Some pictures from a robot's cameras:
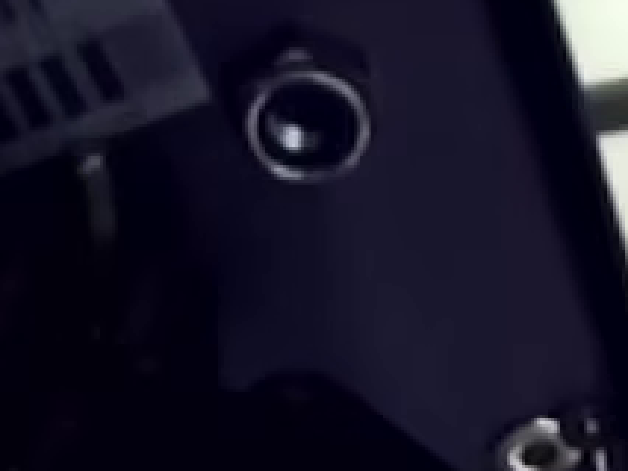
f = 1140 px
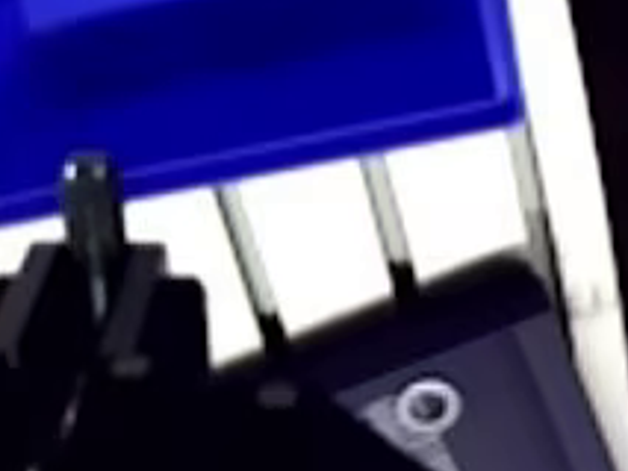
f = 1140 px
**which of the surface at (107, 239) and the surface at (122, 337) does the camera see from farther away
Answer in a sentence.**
That would be the surface at (107, 239).

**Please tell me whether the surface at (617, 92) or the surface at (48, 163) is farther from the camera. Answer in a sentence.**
The more distant is the surface at (617, 92).

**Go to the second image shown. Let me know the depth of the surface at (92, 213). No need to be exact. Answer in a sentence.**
It's about 17cm away.

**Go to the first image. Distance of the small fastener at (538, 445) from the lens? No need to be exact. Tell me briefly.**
Around 20cm.

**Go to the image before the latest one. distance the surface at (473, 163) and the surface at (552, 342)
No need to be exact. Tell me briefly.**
4cm or so.

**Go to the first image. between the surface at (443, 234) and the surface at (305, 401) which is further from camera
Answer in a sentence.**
The surface at (443, 234) is further.

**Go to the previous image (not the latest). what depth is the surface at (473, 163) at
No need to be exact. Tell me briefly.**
Estimated at 17cm.

